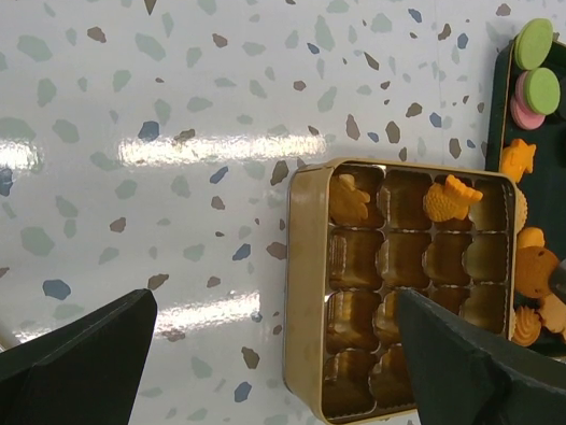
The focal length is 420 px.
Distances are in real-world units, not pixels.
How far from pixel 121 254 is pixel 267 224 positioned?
0.103 m

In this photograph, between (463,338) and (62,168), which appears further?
(62,168)

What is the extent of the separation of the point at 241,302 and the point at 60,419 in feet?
0.716

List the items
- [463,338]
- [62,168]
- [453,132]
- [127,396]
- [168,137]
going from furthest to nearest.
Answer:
[453,132] → [168,137] → [62,168] → [127,396] → [463,338]

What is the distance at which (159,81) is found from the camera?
0.923 feet

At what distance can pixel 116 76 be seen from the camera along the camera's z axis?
0.271 metres

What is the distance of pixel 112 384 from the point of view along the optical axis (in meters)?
0.112

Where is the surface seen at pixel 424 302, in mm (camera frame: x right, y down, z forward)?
(42, 27, 122)

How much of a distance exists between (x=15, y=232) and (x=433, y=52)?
0.351 meters

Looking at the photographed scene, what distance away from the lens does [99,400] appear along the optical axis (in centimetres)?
10.5

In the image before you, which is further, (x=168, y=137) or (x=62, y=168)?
(x=168, y=137)

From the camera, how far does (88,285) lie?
10.45 inches

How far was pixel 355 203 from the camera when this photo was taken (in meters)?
0.295

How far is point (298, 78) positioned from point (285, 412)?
0.257 meters

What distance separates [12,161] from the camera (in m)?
0.249

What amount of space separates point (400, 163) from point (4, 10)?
257mm

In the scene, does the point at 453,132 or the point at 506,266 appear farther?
the point at 453,132

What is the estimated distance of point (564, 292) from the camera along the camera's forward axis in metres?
0.357

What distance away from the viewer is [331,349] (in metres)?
0.296

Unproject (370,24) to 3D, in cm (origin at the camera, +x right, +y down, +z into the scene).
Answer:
(7.2, -15.4, 34.6)

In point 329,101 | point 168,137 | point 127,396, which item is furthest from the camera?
point 329,101

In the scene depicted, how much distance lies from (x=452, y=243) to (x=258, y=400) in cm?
19.4

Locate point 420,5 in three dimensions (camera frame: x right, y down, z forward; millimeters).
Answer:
(120, -180, 365)
